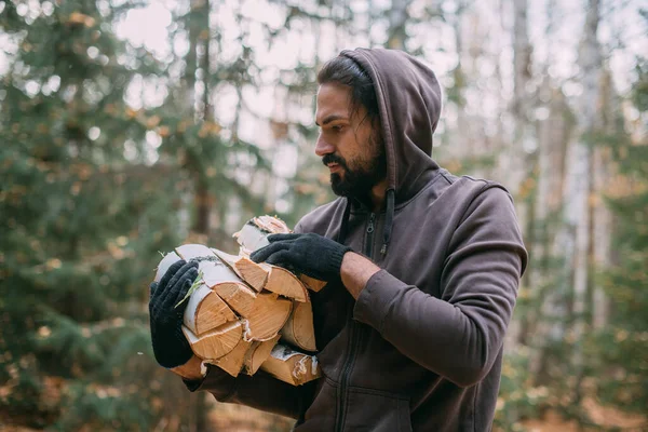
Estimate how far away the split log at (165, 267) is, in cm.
209.0
